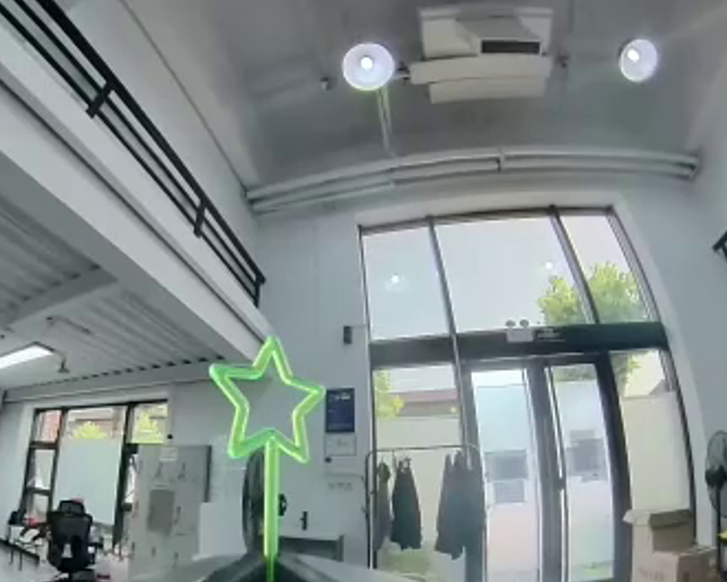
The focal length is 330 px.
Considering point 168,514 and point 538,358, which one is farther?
point 538,358

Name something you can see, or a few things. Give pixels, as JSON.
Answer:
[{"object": "green star stick", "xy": [272, 486]}]

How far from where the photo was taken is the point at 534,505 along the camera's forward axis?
9.045 ft

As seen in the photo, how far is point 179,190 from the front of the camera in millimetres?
2542

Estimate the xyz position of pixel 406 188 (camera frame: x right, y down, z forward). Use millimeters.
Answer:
(566, -1319, 4517)

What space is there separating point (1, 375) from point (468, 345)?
21.341 ft

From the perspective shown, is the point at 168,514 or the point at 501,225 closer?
the point at 168,514

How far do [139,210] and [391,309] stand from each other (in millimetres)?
2859

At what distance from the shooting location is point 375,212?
4487 mm

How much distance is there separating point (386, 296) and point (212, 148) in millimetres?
2624

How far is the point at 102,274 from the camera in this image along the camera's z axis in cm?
187.0

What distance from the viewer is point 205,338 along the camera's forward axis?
2532mm

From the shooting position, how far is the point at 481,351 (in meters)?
3.59

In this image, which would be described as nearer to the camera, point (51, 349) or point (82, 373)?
point (51, 349)

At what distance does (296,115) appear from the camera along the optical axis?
4546mm

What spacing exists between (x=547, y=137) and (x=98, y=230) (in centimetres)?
542.6

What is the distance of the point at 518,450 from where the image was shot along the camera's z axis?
306.6 centimetres

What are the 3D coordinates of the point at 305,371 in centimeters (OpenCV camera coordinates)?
(-59.6, 82.7, 337.8)
